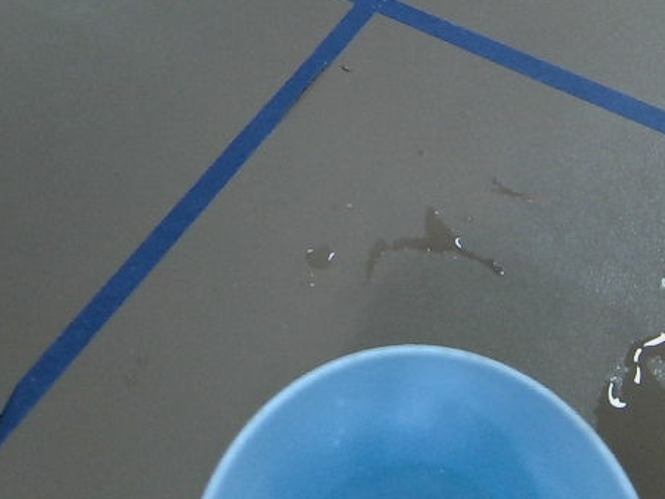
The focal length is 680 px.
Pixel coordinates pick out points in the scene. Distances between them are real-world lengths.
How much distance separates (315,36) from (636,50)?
12.8 cm

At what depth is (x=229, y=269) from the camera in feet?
0.76

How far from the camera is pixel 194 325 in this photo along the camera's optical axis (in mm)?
224

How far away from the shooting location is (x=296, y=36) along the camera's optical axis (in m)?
0.28

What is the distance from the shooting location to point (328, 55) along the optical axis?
27.3 cm

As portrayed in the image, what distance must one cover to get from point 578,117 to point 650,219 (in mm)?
47

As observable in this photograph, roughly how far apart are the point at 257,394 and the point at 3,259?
104 mm

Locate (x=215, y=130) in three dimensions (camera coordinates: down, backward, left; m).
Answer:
(-0.045, -0.259, 0.045)

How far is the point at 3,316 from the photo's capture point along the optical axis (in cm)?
23.0

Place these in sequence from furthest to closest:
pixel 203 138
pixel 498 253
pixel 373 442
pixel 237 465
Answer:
pixel 203 138
pixel 498 253
pixel 373 442
pixel 237 465

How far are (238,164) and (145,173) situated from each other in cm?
3.4

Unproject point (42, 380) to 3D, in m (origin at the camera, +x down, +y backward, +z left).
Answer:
(0.041, -0.219, 0.091)

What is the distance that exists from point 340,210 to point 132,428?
0.319 feet

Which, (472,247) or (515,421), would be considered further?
(472,247)

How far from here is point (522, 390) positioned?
12.5cm

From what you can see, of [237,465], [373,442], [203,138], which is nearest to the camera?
[237,465]

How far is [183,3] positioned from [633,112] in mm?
189

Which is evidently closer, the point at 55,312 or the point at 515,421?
the point at 515,421

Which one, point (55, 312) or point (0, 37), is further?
point (0, 37)

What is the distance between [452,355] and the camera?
0.416ft

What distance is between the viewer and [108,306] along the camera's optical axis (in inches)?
9.02

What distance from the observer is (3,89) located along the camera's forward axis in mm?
276

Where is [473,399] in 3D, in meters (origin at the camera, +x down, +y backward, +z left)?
(0.030, -0.140, -0.029)
